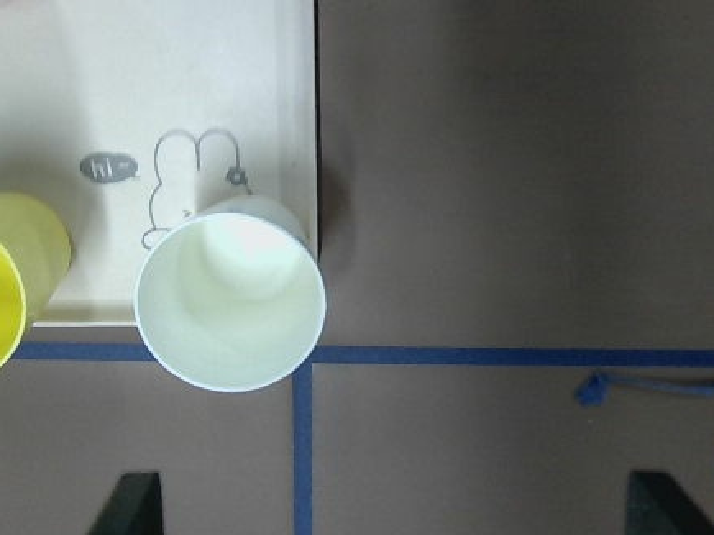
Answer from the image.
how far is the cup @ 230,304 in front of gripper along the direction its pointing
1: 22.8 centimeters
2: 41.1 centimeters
1
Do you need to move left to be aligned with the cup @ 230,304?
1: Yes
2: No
1
